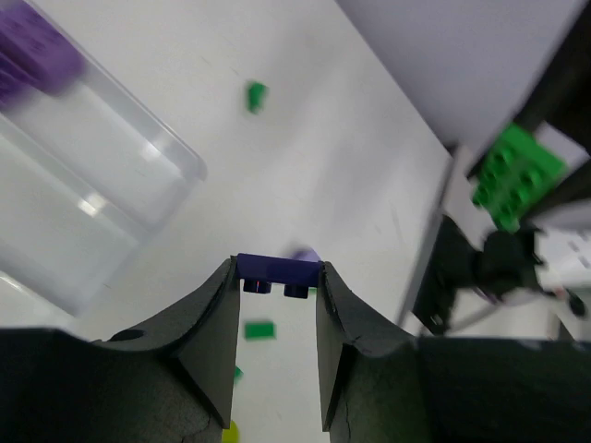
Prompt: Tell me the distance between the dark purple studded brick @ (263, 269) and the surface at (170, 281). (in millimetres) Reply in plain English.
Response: The real-world distance between the dark purple studded brick @ (263, 269) and the surface at (170, 281) is approximately 222 millimeters.

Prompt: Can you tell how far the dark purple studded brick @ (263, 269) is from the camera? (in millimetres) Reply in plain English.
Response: Seen from the camera, the dark purple studded brick @ (263, 269) lies at a depth of 133 millimeters.

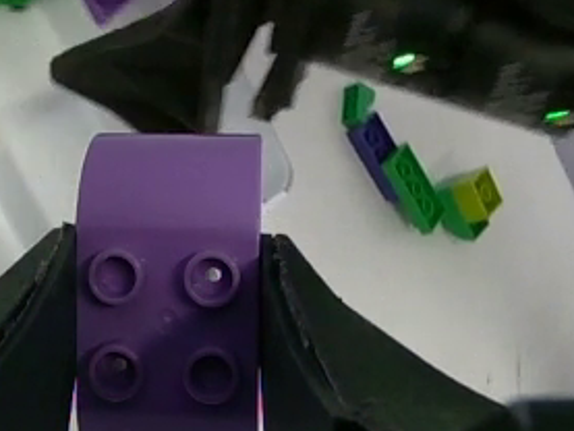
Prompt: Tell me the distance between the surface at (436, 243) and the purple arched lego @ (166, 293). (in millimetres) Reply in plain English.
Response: The real-world distance between the surface at (436, 243) and the purple arched lego @ (166, 293) is approximately 541 millimeters.

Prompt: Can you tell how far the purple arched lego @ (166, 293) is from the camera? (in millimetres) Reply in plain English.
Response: Seen from the camera, the purple arched lego @ (166, 293) lies at a depth of 134 millimeters.

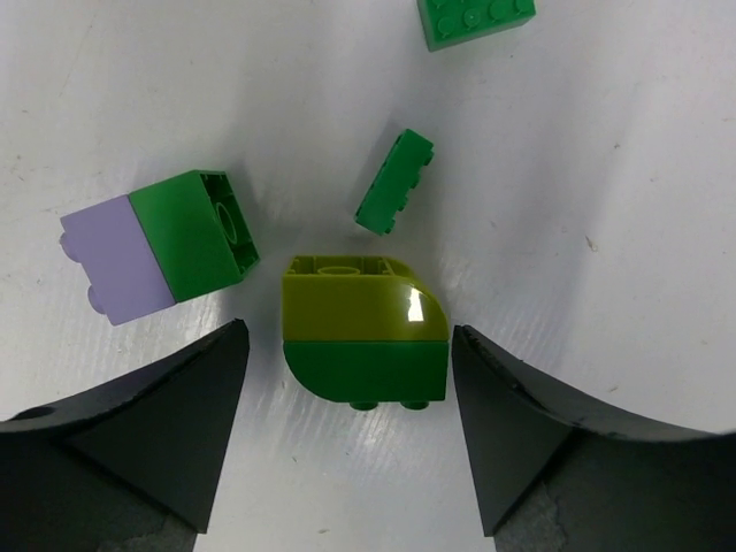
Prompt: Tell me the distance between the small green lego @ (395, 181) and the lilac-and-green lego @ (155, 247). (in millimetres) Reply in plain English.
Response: The real-world distance between the small green lego @ (395, 181) and the lilac-and-green lego @ (155, 247) is approximately 70 millimeters.

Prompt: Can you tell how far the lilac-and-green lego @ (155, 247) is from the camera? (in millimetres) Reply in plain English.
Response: Seen from the camera, the lilac-and-green lego @ (155, 247) lies at a depth of 118 millimeters.

